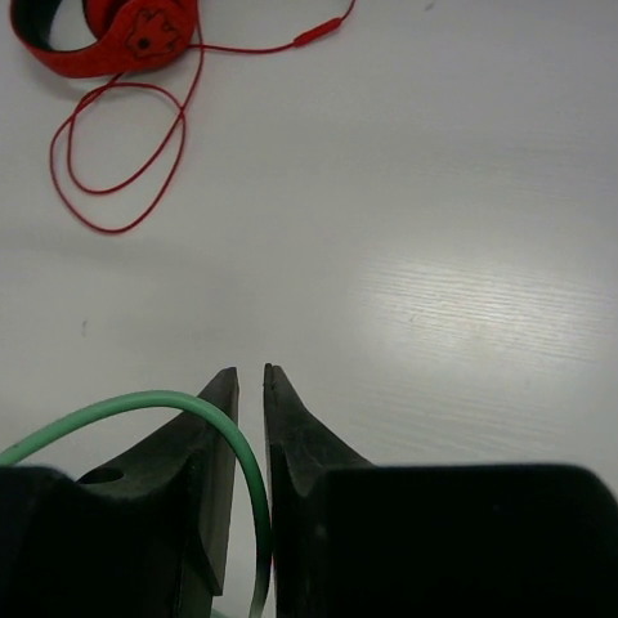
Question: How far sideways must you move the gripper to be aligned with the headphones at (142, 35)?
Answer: 9.2 cm to the left.

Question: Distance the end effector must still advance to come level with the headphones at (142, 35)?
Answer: Roughly 33.7 cm.

